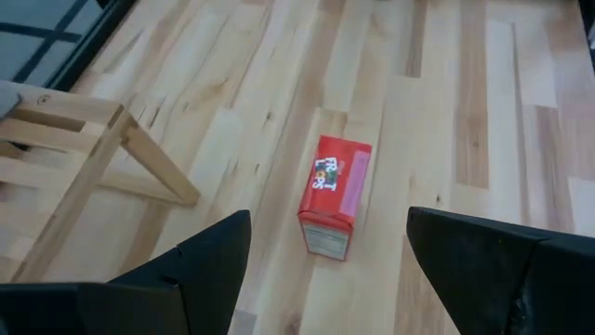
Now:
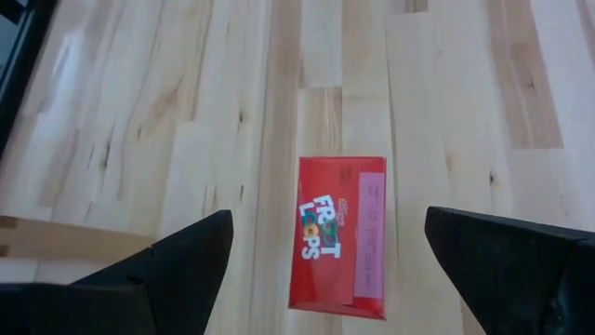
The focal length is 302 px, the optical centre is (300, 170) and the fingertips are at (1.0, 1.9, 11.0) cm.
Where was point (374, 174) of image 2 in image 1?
[364, 152]
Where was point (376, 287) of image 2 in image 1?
[352, 210]
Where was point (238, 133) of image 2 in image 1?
[264, 126]
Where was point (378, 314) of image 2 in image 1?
[350, 226]
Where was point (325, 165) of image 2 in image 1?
[336, 142]
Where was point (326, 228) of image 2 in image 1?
[330, 174]
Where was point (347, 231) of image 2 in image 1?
[342, 178]
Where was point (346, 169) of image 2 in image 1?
[348, 147]
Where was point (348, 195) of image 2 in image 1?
[346, 160]
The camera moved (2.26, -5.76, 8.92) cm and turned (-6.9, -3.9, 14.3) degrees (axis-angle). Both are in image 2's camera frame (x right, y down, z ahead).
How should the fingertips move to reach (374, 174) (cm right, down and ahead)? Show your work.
Match in image 1: (364, 152)
Lens distortion: small
Without the rotation = (364, 152) rotated by (6.9, 3.9, -14.3) degrees = (376, 96)
Parallax in y = 96 - 174 = -78 px
Pixels from centre = 96 - 170 = -74 px
Depth = (focal length * move down - pixels from centre * move ahead) / parallax = (302 * (-5.76) - (-74) * 8.92) / (-78) = (-1739.52 - (-660.08)) / (-78) = -1079.44 / (-78) = 13.8 cm
Right of the camera = (x - centre x) * depth / focal length = (374 - 300) * 13.8 / 302 = 3.4 cm
Down from the camera = (y - centre y) * depth / focal length = (174 - 170) * 13.8 / 302 = 0.2 cm
From the fingertips = (right, down, depth) - fingertips = (3.4, 0.2, 13.8) - (1.0, 1.9, 11.0) = (2.4, -1.7, 2.8) cm
Between the fingers? no
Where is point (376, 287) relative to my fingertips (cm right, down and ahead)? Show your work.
Match in image 1: (352, 210)
Lens distortion: small
Without the rotation = (352, 210) rotated by (6.9, 3.9, -14.3) degrees = (377, 157)
Parallax in y = 157 - 287 = -130 px
Pixels from centre = 157 - 170 = -13 px
Depth = (focal length * move down - pixels from centre * move ahead) / parallax = (302 * (-5.76) - (-13) * 8.92) / (-130) = (-1739.52 - (-115.96)) / (-130) = -1623.56 / (-130) = 12.5 cm
Right of the camera = (x - centre x) * depth / focal length = (376 - 300) * 12.5 / 302 = 3.1 cm
Down from the camera = (y - centre y) * depth / focal length = (287 - 170) * 12.5 / 302 = 4.8 cm
From the fingertips = (right, down, depth) - fingertips = (3.1, 4.8, 12.5) - (1.0, 1.9, 11.0) = (2.1, 2.9, 1.5) cm
Between the fingers? no
